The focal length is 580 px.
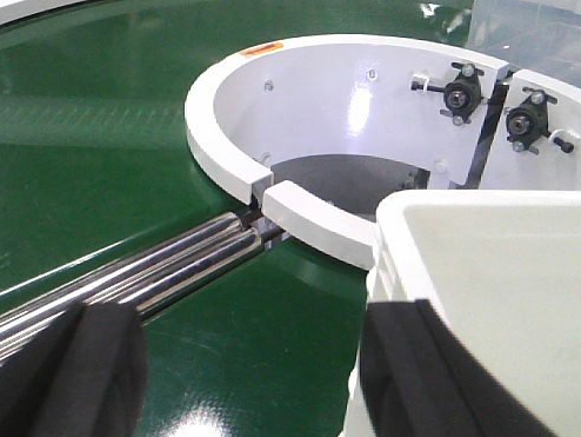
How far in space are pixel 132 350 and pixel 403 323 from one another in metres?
0.051

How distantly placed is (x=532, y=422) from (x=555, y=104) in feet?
3.064

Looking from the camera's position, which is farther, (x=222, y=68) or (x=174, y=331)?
(x=222, y=68)

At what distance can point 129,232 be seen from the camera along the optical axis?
0.628 meters

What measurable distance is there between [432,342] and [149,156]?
27.33 inches

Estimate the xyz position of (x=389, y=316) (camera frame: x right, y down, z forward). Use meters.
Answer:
(0.018, 0.018, 0.110)

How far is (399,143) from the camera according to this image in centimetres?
111.9

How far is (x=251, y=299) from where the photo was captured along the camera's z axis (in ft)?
1.848

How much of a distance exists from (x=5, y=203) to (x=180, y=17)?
0.687 metres

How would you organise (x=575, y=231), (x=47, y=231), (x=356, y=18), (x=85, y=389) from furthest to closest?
(x=356, y=18), (x=47, y=231), (x=575, y=231), (x=85, y=389)

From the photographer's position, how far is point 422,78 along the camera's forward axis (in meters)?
1.029

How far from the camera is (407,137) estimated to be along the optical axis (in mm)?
1106

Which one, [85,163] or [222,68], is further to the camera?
[222,68]

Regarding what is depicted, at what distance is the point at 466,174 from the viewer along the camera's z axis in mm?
1086

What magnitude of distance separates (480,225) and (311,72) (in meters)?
0.750

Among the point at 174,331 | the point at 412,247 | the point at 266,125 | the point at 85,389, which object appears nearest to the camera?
the point at 85,389

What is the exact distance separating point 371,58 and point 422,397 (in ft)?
3.307

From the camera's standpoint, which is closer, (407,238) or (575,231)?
(407,238)

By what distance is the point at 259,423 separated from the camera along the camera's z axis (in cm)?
45.8

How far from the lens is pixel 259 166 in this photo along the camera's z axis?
26.69 inches

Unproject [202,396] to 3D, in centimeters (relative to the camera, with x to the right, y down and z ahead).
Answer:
(-7.1, 14.3, 47.3)

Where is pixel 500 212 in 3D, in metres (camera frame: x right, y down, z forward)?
(0.114, -0.004, 0.327)

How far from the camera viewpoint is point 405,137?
1108 millimetres
